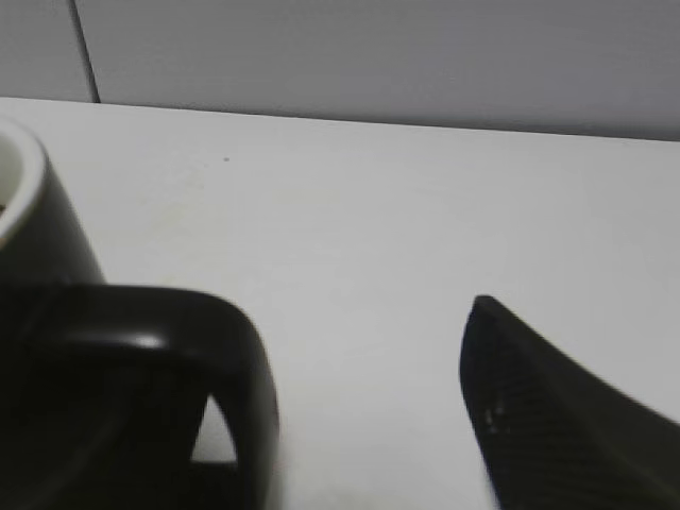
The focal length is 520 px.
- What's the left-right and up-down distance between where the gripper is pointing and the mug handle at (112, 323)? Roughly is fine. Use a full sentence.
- To aim the arm at the mug handle at (112, 323), jog it 0.03 metres to the left and 0.03 metres up.
